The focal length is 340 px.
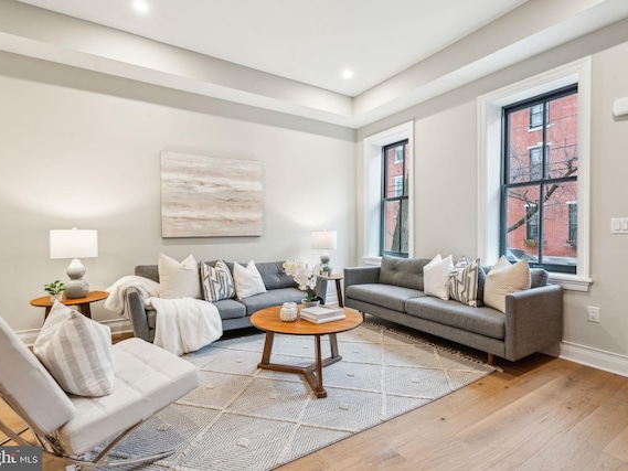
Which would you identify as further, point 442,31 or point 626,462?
point 442,31

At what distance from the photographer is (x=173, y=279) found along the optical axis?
344cm

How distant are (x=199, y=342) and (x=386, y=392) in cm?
174

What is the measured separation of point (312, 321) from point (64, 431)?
1.57 meters

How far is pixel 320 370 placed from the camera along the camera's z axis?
238cm

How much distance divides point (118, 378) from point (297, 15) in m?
3.16

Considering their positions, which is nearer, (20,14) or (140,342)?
(140,342)

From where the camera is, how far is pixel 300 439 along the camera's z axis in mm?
1833

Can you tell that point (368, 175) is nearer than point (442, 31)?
No

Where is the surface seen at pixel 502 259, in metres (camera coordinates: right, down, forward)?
(1.77, 0.23, 3.14)

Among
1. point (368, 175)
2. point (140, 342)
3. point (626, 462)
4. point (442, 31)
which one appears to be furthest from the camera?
point (368, 175)

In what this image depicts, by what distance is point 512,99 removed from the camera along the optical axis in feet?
11.4

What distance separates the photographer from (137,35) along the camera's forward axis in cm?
341

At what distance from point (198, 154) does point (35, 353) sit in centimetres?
298

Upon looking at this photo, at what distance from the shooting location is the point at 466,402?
2219 mm

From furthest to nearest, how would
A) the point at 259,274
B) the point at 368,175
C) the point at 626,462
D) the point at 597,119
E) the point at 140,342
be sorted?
the point at 368,175 > the point at 259,274 > the point at 597,119 > the point at 140,342 > the point at 626,462

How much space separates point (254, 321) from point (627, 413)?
8.20 feet

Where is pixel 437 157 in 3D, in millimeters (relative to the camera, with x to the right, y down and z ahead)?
(1523, -964, 4138)

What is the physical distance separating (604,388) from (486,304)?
3.17ft

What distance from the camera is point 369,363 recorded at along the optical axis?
285cm

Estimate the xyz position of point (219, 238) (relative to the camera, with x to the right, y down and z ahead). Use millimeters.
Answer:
(-1195, 43, 4280)

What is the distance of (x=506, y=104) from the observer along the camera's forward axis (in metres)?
3.58

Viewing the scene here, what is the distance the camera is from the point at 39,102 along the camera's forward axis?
3.34 m
